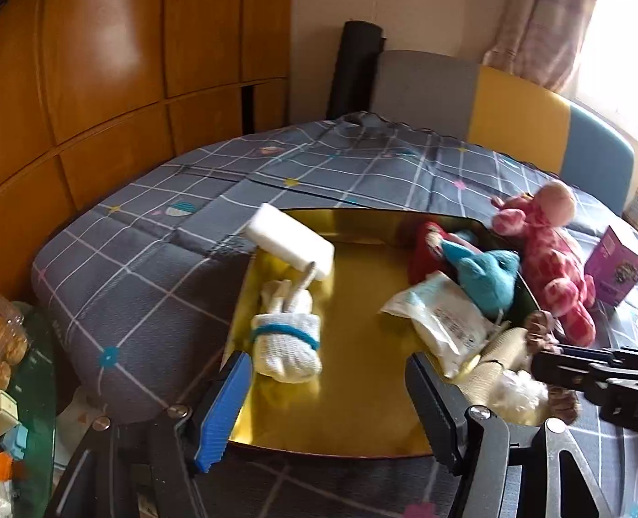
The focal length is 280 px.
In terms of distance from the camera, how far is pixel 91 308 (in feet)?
0.858

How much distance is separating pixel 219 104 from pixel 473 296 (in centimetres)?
102.4

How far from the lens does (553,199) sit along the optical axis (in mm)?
301

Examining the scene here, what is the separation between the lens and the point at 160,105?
25.85 inches

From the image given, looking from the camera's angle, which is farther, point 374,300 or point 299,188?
point 299,188

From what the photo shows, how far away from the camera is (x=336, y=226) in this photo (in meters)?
0.354

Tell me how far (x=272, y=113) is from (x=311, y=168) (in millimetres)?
804

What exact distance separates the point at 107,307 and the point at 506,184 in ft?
2.665

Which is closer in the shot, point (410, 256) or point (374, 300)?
point (374, 300)

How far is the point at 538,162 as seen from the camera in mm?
717

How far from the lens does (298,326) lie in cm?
21.1

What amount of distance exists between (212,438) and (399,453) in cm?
16.2

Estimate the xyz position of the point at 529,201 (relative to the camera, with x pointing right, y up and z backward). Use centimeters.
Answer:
(33.1, 9.9, -34.8)

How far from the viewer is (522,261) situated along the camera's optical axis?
1.003ft

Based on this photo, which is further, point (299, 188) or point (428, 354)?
point (299, 188)

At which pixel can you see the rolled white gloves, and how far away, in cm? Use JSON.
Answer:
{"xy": [286, 346], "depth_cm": 19.9}

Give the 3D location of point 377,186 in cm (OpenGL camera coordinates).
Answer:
(10.5, 13.5, -49.7)

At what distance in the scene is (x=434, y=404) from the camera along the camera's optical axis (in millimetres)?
78
